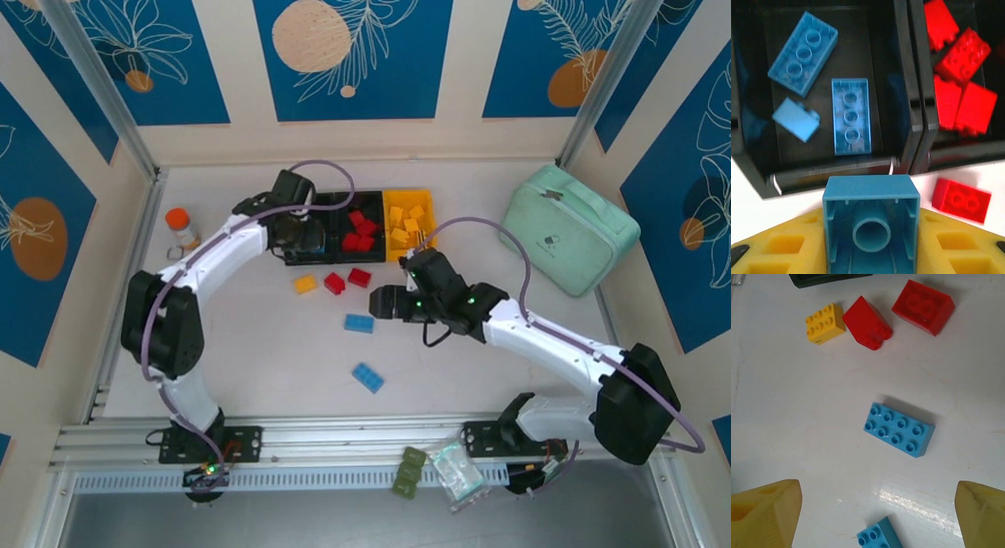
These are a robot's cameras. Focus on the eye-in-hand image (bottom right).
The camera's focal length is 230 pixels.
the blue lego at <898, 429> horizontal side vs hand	Right.
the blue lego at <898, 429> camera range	21.1 cm.
